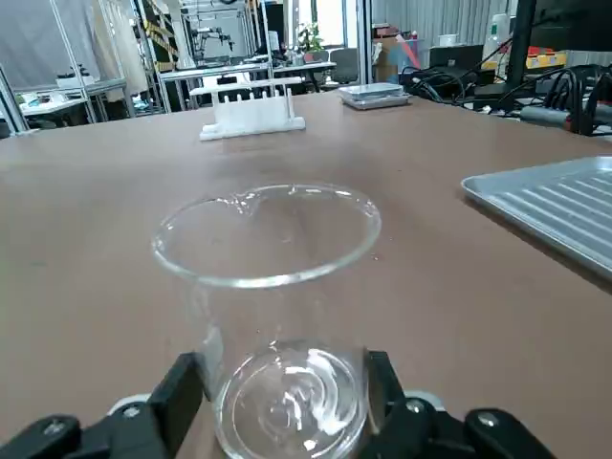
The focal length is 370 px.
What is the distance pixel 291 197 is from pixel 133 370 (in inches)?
5.18

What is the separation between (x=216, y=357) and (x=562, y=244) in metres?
0.24

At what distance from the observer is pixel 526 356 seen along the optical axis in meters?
0.19

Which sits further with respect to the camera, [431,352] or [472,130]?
[472,130]

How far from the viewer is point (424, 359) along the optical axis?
0.19 m

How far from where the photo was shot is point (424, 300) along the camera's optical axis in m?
0.23

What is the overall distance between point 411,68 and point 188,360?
47.33 inches

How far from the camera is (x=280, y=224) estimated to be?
0.19 m

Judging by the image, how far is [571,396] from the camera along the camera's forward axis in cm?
16.5

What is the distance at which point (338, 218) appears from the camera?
34.5cm

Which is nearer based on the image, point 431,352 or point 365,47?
point 431,352

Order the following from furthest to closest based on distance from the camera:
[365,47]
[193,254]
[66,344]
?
[365,47], [66,344], [193,254]

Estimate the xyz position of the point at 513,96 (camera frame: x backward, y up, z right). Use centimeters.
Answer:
(-83.9, 30.9, 47.2)

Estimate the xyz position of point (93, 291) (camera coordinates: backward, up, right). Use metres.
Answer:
(-0.287, -0.047, -0.167)

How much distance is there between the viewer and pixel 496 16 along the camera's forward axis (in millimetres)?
1201

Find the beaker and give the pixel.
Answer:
[270, 316]

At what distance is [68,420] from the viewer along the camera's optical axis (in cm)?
9.9

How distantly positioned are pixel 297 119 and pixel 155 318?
2.069 ft
